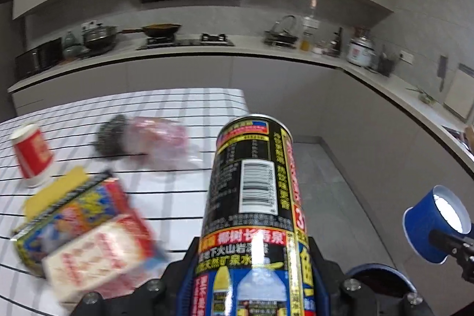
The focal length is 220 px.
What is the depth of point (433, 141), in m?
0.823
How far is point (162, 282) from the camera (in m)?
0.074
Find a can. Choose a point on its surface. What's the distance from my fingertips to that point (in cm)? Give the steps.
Where the fingertips would meet: pixel (251, 243), depth: about 13.1 cm
Can: pixel (253, 297), depth: about 6.7 cm
Ahead = object depth - fingertip depth = 6.7 - 13.1 = -6.4 cm
Right of the fingertips: about 0.1 cm
Down from the fingertips: about 0.2 cm
Distance = sqrt(ahead^2 + right^2 + down^2) = sqrt((-6.4)^2 + 0.1^2 + 0.2^2) = 6.4 cm
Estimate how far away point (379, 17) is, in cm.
148.4
